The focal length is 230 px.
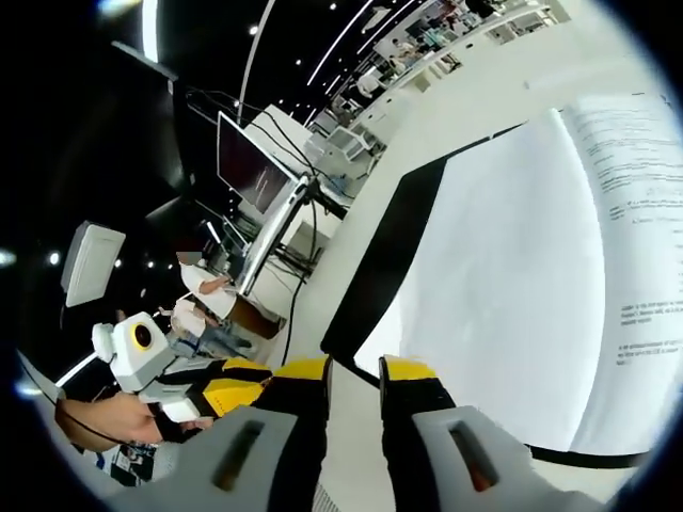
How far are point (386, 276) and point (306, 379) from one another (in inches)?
7.42

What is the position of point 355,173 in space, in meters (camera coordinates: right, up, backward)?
(0.083, 1.398, -3.405)

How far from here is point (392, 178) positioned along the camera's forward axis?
1.411 ft

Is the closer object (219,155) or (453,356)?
(453,356)

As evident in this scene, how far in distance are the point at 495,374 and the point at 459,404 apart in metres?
0.03

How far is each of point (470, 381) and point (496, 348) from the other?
0.03 metres

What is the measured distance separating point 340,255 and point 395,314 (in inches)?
8.82

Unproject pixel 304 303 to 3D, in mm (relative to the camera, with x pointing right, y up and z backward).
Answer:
(-90, -83, -430)

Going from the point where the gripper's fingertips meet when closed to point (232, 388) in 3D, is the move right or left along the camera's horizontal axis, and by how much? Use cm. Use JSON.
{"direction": "left", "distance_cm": 9.4}

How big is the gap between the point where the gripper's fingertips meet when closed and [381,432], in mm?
76

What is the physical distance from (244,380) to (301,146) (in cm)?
432.5

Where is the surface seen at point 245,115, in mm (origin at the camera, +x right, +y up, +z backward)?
(-2043, 2838, -3378)

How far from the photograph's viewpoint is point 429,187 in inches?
11.36

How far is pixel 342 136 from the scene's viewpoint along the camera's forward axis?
281.7 cm

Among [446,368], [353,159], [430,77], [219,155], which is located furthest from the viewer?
[353,159]

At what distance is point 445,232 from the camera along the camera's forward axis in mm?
213

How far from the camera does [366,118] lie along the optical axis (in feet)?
7.87

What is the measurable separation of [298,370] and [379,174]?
0.51 m

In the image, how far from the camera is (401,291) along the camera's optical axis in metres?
0.22

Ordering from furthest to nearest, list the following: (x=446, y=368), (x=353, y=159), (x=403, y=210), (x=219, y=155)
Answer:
(x=353, y=159), (x=219, y=155), (x=403, y=210), (x=446, y=368)

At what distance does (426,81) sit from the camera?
2.12 meters

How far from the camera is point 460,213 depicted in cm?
20.6

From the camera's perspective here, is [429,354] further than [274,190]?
No

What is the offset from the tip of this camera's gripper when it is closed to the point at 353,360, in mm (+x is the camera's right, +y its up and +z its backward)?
(-1, -42, -94)

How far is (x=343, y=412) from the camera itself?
183mm

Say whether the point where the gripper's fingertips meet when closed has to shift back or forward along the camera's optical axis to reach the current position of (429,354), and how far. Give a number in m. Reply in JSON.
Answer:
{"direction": "forward", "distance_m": 0.024}

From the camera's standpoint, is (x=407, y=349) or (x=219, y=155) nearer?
(x=407, y=349)
